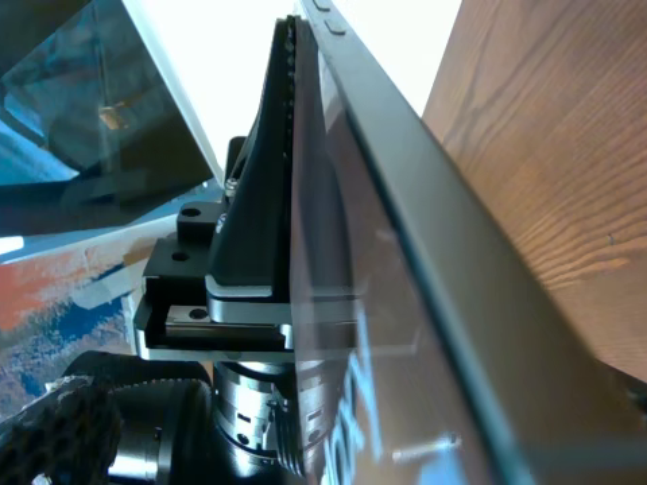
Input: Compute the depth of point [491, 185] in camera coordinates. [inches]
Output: Roughly 23.2 in.
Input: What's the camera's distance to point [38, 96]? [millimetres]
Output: I'd say 527 mm.
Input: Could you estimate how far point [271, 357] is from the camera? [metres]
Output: Close to 0.141 m.
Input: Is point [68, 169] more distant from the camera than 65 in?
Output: No.
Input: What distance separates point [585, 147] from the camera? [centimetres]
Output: It's roughly 40.2 cm from the lens.
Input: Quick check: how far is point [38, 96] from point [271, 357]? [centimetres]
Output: My estimate is 55.7 cm.
